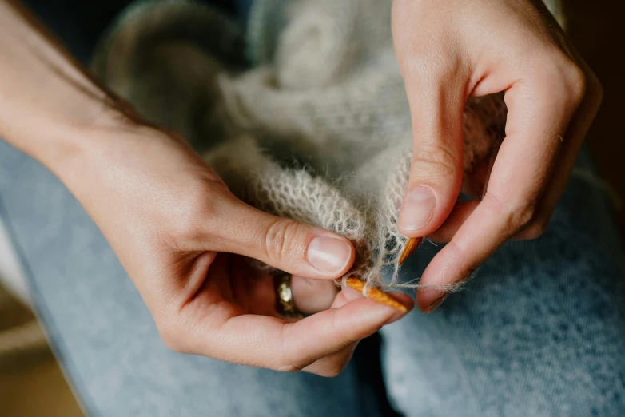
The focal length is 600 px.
Question: Depth of the gold ring from the viewer in mm?
Answer: Around 205 mm

Question: whats closer to the camera the spot at (140, 244) or the spot at (37, 286)
Answer: The spot at (140, 244)

Question: What's the camera's distance to the spot at (451, 34) in mm?
Answer: Around 174 mm

Question: Work out how far the spot at (292, 121) is from the camera's viewpoint. I need it in mm.
Answer: Around 230 mm

Question: Next, the distance between the gold ring at (285, 297) and the spot at (140, 244). I need it in mm.
Answer: Around 53 mm

